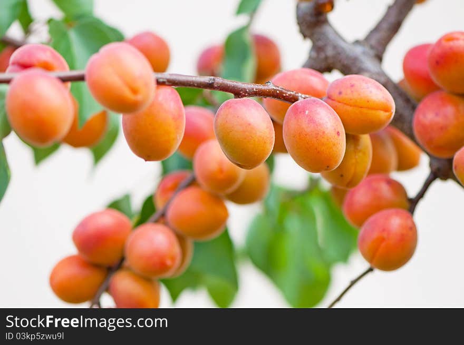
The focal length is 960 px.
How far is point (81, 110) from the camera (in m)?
0.72
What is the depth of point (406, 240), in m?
0.69
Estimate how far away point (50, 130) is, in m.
0.53
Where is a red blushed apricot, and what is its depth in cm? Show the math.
Location: (39, 108)
Edge pixels: (25, 71), (52, 143)
Size in pixels = √((52 - 25)² + (143 - 71)²) = 77 px
Physical size ≈ 4.2 cm
Depth = focal length × physical size / size in pixels = 960 × 4.2 / 77 = 52.4 cm
